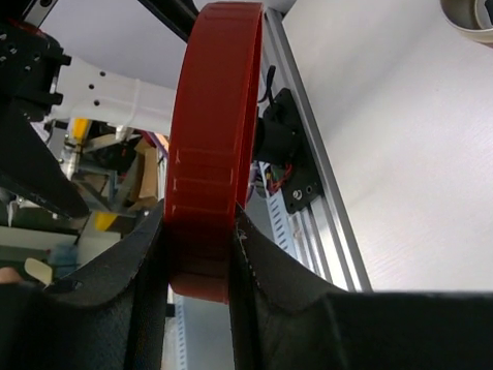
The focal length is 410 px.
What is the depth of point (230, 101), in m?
0.10
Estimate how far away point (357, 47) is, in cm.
52.7
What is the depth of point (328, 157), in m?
0.54
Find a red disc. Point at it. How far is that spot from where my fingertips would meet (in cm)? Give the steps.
Where the fingertips would meet: pixel (198, 202), depth ≈ 14.9 cm
Red disc: pixel (214, 118), depth ≈ 10.5 cm
Forward = object depth - fingertip depth = 10.5 - 14.9 = -4.4 cm
Right of the fingertips ≈ 0.5 cm
Down from the fingertips ≈ -2.8 cm
Distance = sqrt(forward^2 + right^2 + down^2) = sqrt((-4.4)^2 + 0.5^2 + (-2.8)^2) = 5.2 cm
